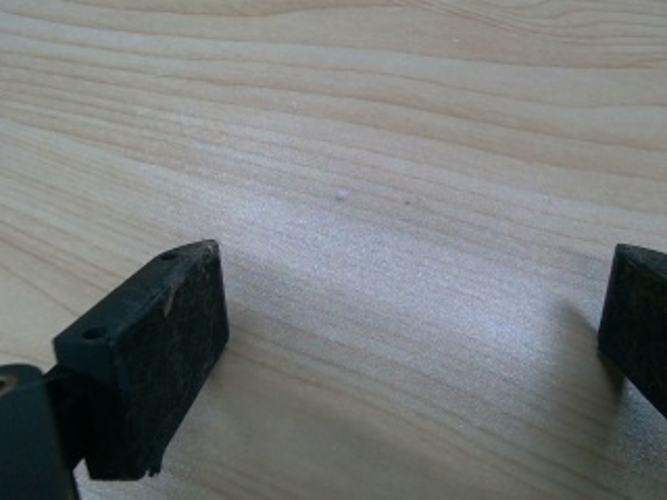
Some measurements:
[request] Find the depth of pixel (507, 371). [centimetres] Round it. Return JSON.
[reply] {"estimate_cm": 9}
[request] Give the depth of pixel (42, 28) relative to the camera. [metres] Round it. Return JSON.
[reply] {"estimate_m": 0.15}
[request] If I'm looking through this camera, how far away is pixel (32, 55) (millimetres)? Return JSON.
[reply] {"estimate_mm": 147}
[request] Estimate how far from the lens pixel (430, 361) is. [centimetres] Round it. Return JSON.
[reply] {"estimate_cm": 10}
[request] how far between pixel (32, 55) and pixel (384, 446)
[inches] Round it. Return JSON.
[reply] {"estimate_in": 6}
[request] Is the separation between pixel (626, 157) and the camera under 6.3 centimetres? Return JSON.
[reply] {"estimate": false}
